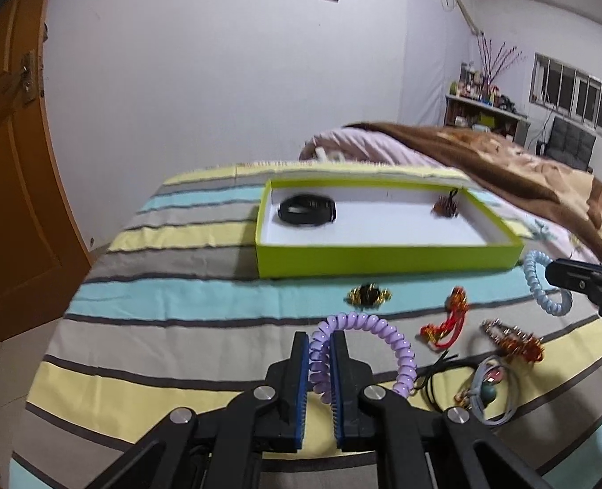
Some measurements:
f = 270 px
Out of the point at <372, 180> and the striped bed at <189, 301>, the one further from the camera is the point at <372, 180>.
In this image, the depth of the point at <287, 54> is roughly 1.138 meters.
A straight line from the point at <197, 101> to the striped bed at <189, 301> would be 1.152 meters long.
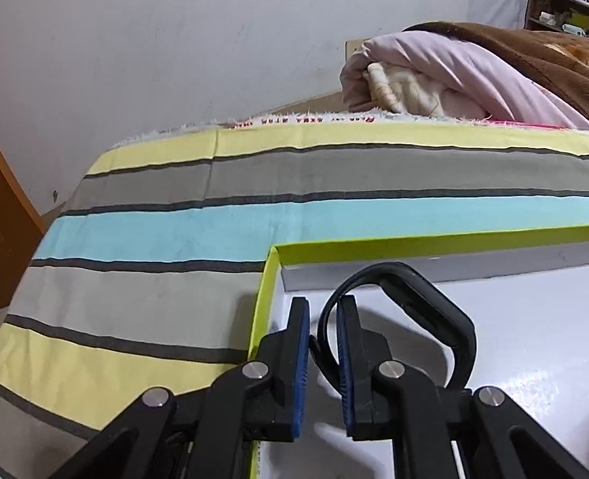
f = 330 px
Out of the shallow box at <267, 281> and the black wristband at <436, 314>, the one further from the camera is the shallow box.
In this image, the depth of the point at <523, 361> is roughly 0.116 meters.
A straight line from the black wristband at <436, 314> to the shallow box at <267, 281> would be 0.067 meters long.
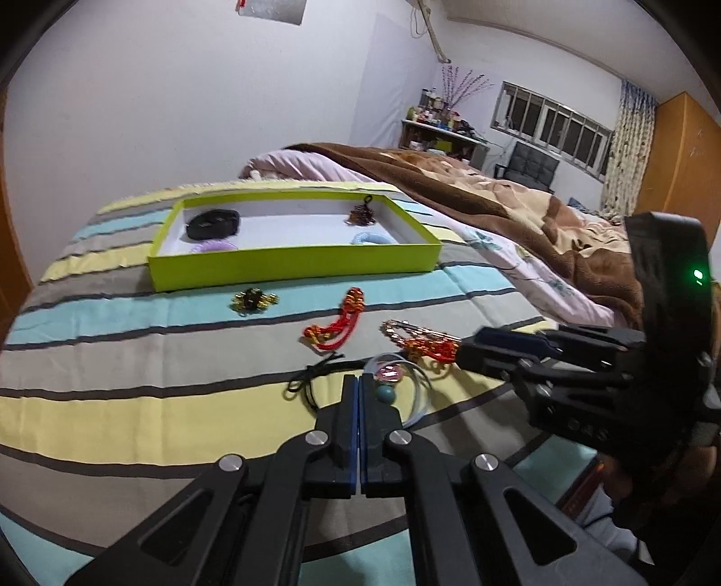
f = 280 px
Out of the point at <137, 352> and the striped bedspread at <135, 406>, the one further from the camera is the point at <137, 352>.
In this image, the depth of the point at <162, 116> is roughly 0.735 meters.
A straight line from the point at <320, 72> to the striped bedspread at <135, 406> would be 1.801 meters long.
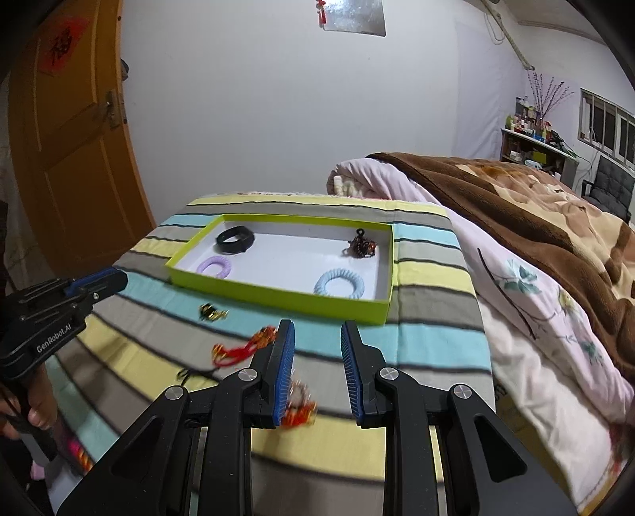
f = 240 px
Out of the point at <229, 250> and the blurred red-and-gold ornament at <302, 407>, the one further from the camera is the point at <229, 250>.
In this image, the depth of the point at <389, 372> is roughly 0.077 meters.
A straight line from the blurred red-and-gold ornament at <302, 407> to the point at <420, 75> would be 1.778 meters long.
